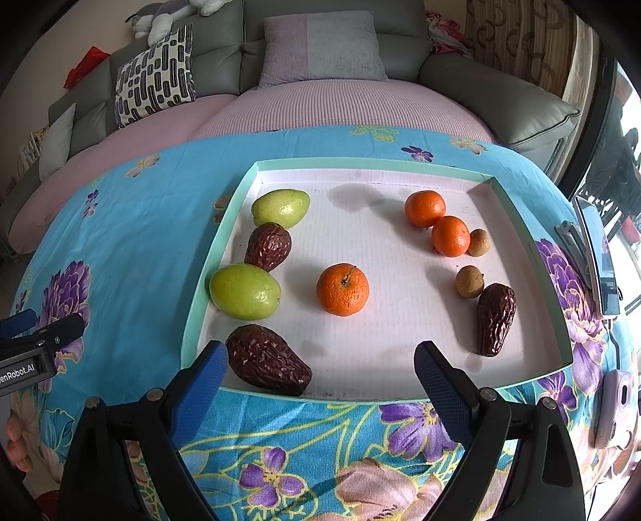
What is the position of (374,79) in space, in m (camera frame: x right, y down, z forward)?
(0.168, -0.598, 0.558)

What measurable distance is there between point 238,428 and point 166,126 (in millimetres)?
746

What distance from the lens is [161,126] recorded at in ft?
1.652

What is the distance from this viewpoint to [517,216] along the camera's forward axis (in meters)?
0.191

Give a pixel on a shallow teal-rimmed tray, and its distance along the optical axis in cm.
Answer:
(224, 224), 19.9 cm

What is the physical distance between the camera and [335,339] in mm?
163

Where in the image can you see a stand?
[578, 248]

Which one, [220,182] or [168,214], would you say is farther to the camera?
[220,182]

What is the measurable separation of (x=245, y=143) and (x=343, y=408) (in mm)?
382

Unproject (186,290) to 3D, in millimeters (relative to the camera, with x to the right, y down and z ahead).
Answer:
(-115, 13, 191)

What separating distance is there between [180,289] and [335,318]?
5.36 inches

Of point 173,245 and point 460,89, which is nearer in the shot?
point 173,245

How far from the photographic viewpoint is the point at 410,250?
0.661 ft

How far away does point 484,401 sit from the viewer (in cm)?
6.0

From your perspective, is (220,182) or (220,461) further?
(220,182)

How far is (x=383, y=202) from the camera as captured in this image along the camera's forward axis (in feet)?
0.778

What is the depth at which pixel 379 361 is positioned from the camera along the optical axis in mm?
153

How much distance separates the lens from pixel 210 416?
13.4 centimetres

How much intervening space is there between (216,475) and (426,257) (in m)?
0.231
